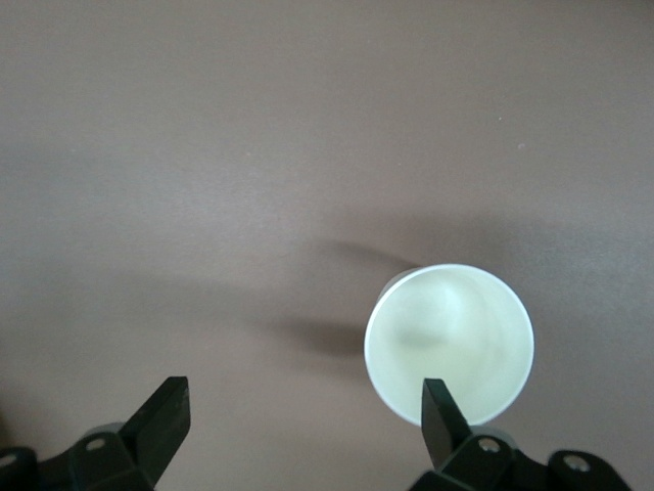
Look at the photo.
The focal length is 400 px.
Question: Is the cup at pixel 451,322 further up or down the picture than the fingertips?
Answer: up

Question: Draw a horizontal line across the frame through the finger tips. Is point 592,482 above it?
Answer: no

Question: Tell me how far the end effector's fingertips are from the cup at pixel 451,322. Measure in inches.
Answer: ~4.9 inches

